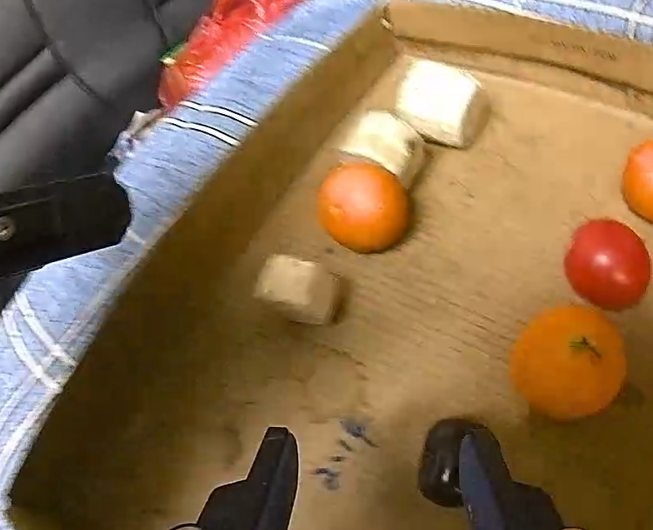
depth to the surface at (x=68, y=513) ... 17.3 cm
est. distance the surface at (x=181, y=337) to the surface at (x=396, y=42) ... 18.8 cm
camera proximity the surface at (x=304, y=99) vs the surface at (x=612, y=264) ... the surface at (x=612, y=264)
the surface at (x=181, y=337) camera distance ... 20.9 cm
